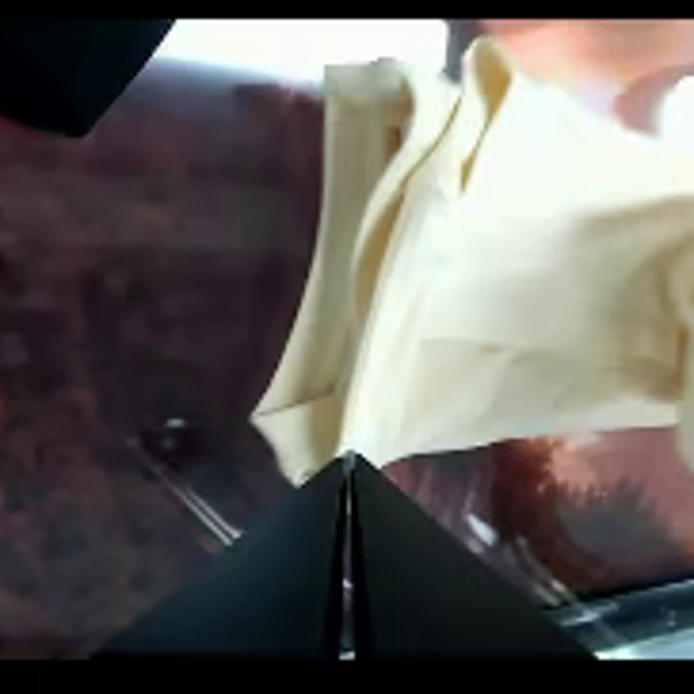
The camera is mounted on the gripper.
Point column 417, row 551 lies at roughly 0.14 m from the camera.
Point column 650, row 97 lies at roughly 0.47 m from the camera.
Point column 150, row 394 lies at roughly 0.39 m from the camera.
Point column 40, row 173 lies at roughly 0.35 m from the camera.
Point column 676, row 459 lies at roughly 0.57 m from the camera.
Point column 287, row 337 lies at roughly 0.42 m from the camera.
